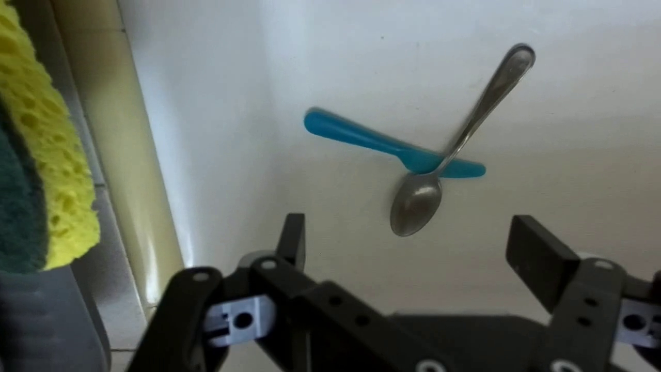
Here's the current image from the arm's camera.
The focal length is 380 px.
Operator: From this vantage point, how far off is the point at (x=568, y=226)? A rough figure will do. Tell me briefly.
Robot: The estimated depth of the point at (x=568, y=226) from the camera is 36 cm.
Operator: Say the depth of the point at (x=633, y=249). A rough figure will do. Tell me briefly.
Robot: The depth of the point at (x=633, y=249) is 37 cm.
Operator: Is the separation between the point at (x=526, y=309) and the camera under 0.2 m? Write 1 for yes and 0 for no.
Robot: 0
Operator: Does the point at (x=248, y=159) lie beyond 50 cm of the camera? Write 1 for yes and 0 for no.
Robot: 0
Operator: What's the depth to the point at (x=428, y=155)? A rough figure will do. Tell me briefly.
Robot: Along the camera's viewing axis, the point at (x=428, y=155) is 35 cm out.
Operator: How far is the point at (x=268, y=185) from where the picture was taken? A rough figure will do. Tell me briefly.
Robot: The depth of the point at (x=268, y=185) is 38 cm.
